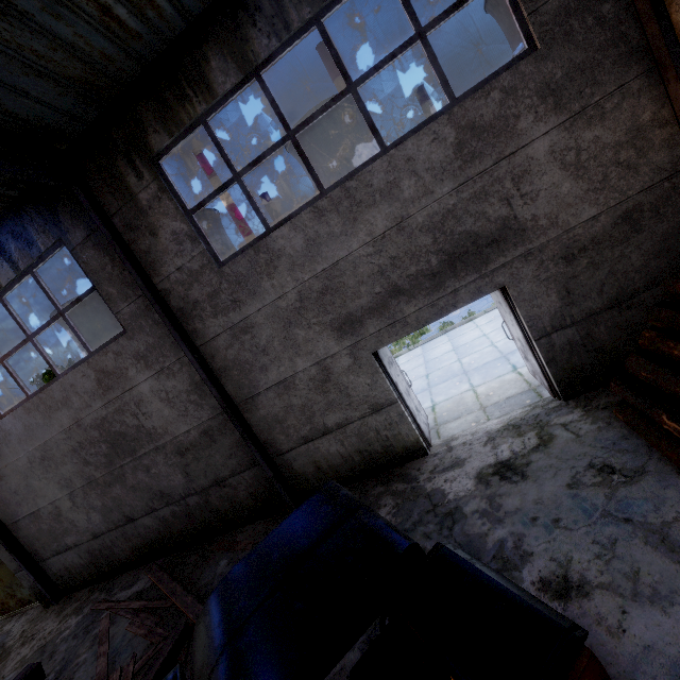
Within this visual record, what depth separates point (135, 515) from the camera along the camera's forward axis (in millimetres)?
8031

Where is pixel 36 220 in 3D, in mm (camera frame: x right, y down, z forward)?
(-5670, -2234, 6355)

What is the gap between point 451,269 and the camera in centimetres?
532

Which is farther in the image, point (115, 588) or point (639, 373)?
point (115, 588)

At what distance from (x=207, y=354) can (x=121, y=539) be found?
5.71 meters

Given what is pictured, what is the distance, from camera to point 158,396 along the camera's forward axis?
22.9 feet

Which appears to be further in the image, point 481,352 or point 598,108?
point 481,352

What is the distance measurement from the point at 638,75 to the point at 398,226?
3.41m

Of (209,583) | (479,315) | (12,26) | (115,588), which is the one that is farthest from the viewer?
(479,315)

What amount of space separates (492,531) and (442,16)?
670cm

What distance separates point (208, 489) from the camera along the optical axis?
24.3 ft

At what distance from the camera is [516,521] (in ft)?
13.5

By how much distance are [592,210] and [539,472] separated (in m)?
3.71

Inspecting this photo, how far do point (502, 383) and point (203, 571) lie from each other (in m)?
7.28

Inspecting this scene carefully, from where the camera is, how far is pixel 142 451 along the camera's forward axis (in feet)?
24.4

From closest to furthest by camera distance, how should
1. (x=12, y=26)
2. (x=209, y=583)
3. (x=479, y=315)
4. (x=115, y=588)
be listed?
(x=12, y=26)
(x=209, y=583)
(x=115, y=588)
(x=479, y=315)

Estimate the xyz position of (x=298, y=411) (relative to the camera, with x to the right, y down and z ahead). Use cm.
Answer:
(-80, 137, 650)

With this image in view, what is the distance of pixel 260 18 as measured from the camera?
15.9ft

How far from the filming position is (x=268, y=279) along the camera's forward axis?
5887 mm

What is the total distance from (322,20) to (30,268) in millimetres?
6932

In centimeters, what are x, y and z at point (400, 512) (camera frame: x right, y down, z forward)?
(94, 270, 532)

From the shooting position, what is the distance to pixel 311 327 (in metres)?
5.99

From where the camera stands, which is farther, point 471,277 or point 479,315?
point 479,315
